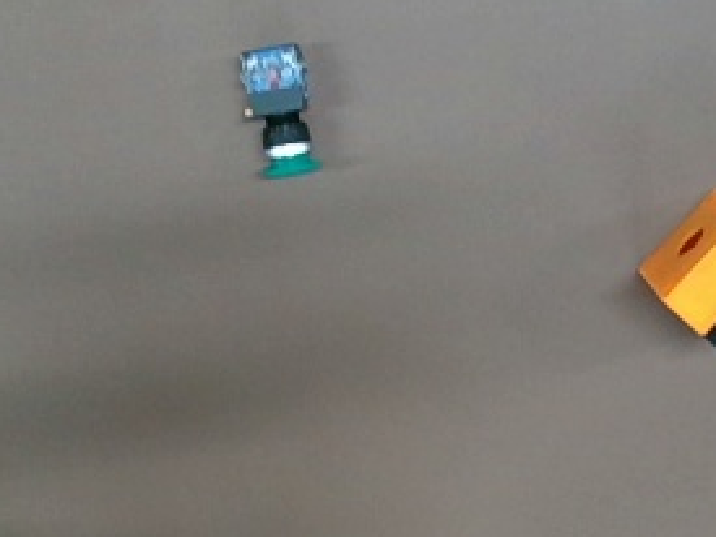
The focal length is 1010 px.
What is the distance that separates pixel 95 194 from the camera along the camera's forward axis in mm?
659

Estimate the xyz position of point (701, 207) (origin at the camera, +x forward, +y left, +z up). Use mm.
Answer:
(625, -217, 39)

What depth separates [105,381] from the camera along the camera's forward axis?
0.691m

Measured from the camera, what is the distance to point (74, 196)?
2.166 ft

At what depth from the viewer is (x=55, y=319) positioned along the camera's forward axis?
68.2 centimetres

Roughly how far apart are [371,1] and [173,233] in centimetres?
19.5

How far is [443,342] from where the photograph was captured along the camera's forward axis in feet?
2.192

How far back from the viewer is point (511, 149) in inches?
24.89

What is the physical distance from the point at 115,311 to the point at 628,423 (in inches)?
13.83

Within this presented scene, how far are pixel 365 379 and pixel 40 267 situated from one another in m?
0.227

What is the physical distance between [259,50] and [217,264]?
0.474 feet

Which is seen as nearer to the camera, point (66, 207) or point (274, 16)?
point (274, 16)

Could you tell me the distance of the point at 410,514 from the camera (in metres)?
0.701

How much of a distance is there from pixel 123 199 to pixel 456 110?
0.222m

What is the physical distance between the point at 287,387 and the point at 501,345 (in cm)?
14.6

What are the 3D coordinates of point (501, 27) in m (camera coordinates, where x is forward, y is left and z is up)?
(0.613, -0.088, 0.148)

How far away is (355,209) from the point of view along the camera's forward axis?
2.131 ft

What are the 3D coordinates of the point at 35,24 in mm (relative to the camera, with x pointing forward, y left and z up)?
(634, 200, 152)

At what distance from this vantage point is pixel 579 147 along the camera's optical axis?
62.9 centimetres

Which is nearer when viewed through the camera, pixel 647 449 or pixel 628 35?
pixel 628 35
